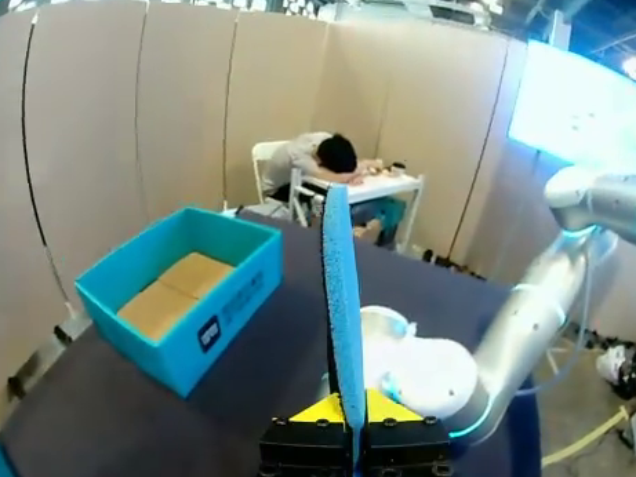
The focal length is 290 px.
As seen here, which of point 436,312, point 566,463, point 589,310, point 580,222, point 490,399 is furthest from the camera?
point 589,310

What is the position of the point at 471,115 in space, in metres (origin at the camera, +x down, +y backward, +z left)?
(-0.882, -1.666, -0.995)

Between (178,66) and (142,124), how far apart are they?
1.524 ft

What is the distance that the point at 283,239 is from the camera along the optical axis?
2.928 feet

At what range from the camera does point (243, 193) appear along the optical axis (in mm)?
2515

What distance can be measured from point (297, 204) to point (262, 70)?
127.5 cm

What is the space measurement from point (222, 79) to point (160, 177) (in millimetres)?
875

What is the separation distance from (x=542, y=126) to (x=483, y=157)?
583 millimetres

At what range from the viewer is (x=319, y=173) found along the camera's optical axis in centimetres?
158.7

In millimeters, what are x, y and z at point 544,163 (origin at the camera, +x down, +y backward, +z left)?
(-554, -1433, -1425)

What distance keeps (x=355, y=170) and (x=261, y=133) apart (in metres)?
1.141

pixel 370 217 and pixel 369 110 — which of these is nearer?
pixel 370 217

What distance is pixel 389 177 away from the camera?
1785 millimetres

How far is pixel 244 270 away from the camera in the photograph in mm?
530

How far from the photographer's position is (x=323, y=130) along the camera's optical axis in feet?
8.035

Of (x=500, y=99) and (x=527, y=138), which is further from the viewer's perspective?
(x=500, y=99)

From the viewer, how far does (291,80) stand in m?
2.224

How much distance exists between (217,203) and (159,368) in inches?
86.47

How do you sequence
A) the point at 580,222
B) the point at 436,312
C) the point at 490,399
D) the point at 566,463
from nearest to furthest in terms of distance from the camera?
1. the point at 490,399
2. the point at 580,222
3. the point at 436,312
4. the point at 566,463

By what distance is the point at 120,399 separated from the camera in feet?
1.231

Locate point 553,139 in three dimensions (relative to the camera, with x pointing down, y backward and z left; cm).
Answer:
(-59.1, -111.8, -121.4)

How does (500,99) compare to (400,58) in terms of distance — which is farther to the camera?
(400,58)

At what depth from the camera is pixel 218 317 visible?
0.474 meters
